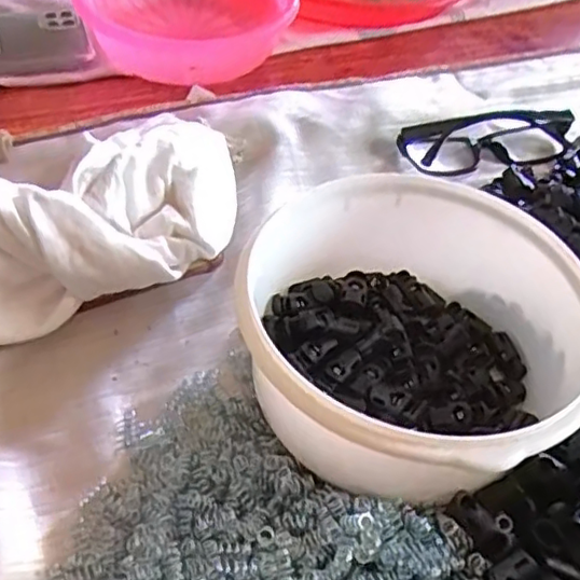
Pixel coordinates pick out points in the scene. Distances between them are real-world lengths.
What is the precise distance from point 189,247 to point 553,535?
0.227 meters

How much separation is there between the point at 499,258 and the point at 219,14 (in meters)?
0.403

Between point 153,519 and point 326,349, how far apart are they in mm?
116

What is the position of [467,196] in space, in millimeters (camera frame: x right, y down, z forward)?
(91, -48, 350)

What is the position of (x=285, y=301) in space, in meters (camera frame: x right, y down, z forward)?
(-0.003, 0.006, 0.359)

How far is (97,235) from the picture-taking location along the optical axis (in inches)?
13.20

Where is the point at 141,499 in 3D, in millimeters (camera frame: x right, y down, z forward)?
(-66, 94, 300)

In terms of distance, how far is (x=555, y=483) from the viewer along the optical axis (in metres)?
0.286

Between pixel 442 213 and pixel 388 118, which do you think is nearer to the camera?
pixel 442 213

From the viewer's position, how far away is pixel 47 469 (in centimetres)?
31.9

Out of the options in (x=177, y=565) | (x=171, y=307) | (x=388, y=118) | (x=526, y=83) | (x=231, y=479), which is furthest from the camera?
(x=526, y=83)

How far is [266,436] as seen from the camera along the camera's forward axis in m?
0.330

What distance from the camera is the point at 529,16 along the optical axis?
0.687 meters

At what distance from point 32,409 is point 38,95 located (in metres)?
0.286

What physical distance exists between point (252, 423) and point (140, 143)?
163mm

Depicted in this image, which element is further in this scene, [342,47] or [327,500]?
[342,47]

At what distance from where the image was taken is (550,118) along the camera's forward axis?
1.709ft

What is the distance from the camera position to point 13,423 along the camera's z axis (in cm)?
33.0

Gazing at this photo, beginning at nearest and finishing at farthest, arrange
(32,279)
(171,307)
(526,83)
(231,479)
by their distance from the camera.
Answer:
(231,479) < (32,279) < (171,307) < (526,83)

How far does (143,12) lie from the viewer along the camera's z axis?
0.622 m

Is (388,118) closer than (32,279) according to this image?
No

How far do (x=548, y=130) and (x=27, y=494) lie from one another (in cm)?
43.8

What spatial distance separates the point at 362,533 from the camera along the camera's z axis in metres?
0.278
